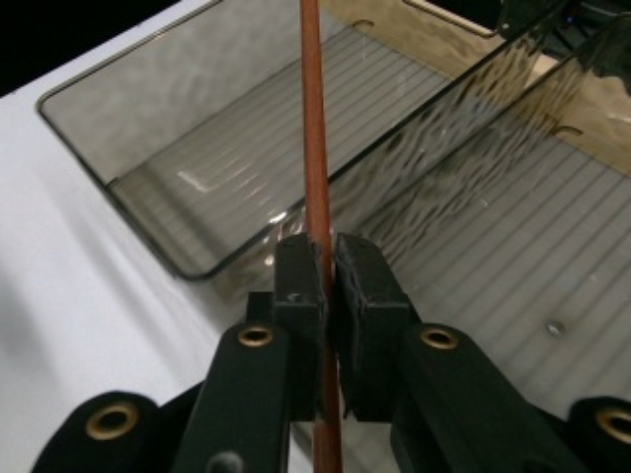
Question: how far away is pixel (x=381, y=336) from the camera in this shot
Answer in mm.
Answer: Maybe 71 mm.

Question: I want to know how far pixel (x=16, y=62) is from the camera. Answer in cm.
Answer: Somewhere near 39.3 cm.

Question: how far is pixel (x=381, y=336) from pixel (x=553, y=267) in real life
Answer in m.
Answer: About 0.201 m apart.

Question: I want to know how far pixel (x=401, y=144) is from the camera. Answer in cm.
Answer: 20.3 cm from the camera.

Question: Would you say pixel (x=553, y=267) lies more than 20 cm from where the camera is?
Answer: Yes.

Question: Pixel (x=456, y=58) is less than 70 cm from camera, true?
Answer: Yes.

